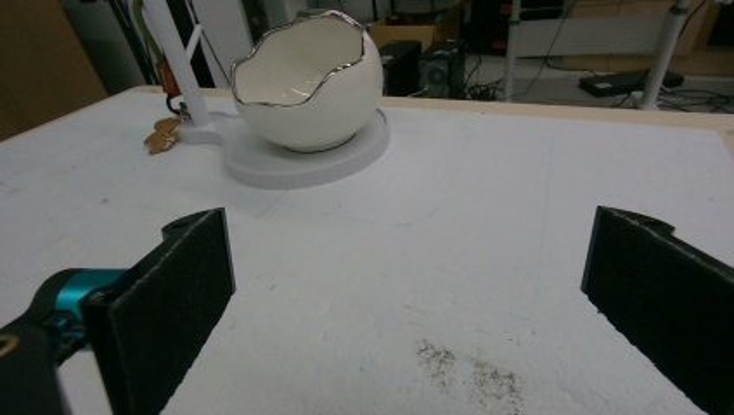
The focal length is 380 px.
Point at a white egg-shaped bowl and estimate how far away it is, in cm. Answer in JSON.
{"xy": [307, 80], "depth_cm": 38.0}
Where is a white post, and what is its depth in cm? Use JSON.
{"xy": [163, 33], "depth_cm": 37.2}
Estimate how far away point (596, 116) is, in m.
0.37
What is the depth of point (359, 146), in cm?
34.0
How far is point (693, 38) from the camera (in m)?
1.82
